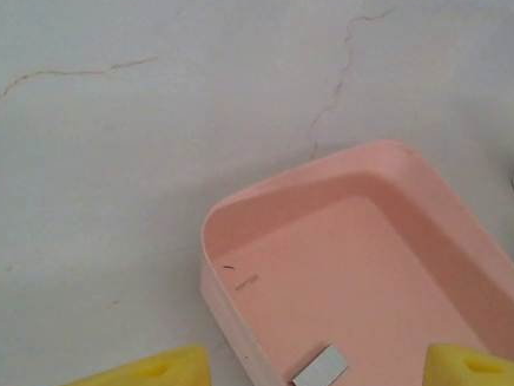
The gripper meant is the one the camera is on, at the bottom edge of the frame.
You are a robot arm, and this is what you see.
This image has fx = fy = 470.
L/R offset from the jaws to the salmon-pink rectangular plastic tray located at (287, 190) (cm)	left 1.3
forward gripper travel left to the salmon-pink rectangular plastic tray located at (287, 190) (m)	0.125
